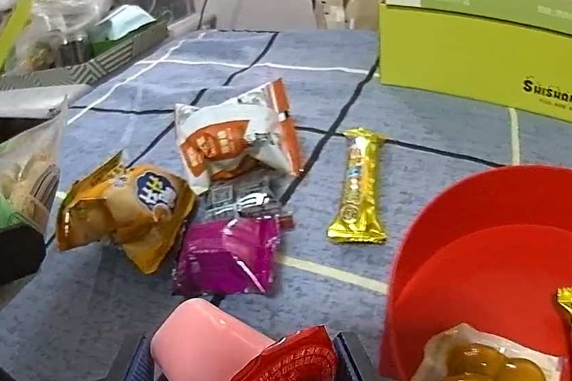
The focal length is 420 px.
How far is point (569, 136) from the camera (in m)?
0.315
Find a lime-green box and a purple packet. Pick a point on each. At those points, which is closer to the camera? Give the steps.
Lime-green box: at (502, 45), depth ≈ 33.3 cm
Purple packet: at (223, 256), depth ≈ 23.8 cm
Depths: 23.8 < 33.3
Closer: purple packet
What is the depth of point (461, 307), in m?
0.212
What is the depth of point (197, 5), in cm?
90.1
